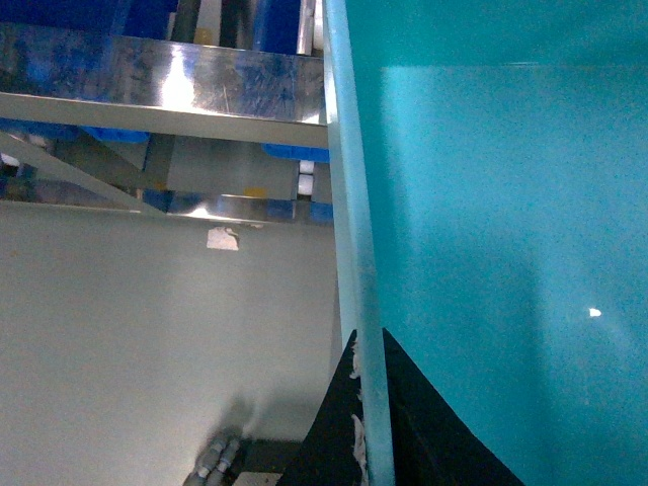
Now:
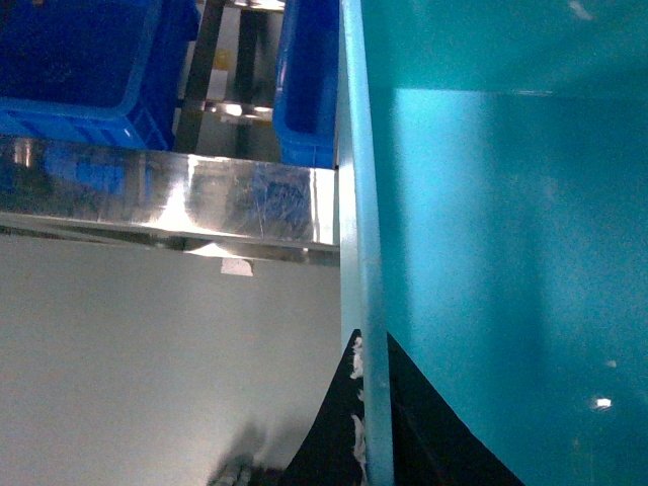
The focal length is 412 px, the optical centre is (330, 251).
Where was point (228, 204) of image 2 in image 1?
[198, 83]
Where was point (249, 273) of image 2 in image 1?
[235, 248]
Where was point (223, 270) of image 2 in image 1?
[208, 245]
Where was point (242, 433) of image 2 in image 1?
[230, 406]
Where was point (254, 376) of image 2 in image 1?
[242, 350]
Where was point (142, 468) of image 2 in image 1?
[131, 445]
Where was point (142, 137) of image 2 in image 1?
hidden
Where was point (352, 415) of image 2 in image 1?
on the gripper
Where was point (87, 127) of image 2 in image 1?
hidden
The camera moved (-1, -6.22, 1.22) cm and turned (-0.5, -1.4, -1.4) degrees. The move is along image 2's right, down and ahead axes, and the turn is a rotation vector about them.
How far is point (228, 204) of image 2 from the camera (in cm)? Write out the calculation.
In image 1: (198, 83)
Lens distortion: small
Corrected for the turn = (198, 83) rotated by (0.5, 1.4, 1.4) degrees = (213, 77)
Shift in y = 77 - 204 = -127 px
Pixels from centre = 77 - 251 = -174 px
Depth = (focal length * move down - pixels from centre * move ahead) / shift = (412 * (-6.22) - (-174) * 1.22) / (-127) = (-2562.64 - (-212.28)) / (-127) = -2350.36 / (-127) = 18.5 cm
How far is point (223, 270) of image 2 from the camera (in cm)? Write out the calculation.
In image 1: (208, 245)
Lens distortion: small
Corrected for the turn = (208, 245) rotated by (0.5, 1.4, 1.4) degrees = (219, 239)
Shift in y = 239 - 270 = -31 px
Pixels from centre = 239 - 251 = -12 px
Depth = (focal length * move down - pixels from centre * move ahead) / shift = (412 * (-6.22) - (-12) * 1.22) / (-31) = (-2562.64 - (-14.64)) / (-31) = -2548 / (-31) = 82.2 cm
